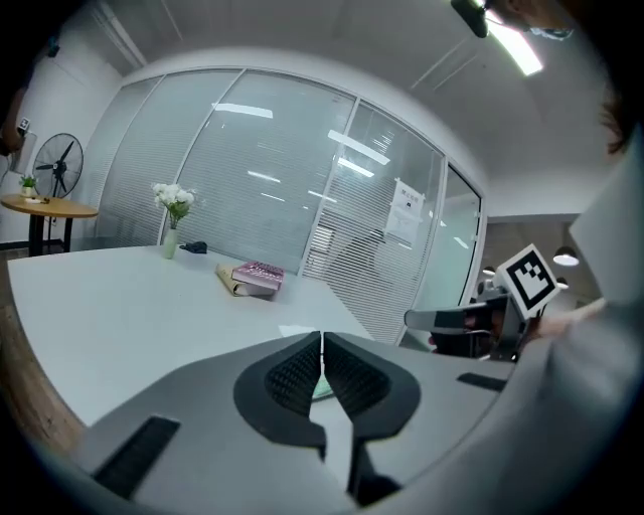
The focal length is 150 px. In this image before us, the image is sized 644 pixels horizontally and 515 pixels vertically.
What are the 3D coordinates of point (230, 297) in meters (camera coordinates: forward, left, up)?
(0.421, 0.279, -0.121)

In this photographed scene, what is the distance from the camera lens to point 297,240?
1026 mm

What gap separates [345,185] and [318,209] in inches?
11.06

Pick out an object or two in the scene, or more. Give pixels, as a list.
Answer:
- pack [318, 388]

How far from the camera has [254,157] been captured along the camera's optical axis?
905mm

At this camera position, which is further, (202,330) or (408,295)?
(408,295)

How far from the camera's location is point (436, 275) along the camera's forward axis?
60.04 inches

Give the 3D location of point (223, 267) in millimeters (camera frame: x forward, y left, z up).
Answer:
(541, 387, -36)

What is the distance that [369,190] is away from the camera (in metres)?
1.09

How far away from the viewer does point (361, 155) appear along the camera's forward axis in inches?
41.38

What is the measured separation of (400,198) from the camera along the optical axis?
1.16 m

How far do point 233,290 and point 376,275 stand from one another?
40.91 inches

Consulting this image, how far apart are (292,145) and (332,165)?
0.33 m

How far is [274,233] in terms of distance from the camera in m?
0.99

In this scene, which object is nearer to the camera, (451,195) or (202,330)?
(202,330)

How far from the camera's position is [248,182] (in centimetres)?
91.8

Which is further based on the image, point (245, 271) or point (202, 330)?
point (245, 271)

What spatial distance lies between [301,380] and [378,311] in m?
1.32
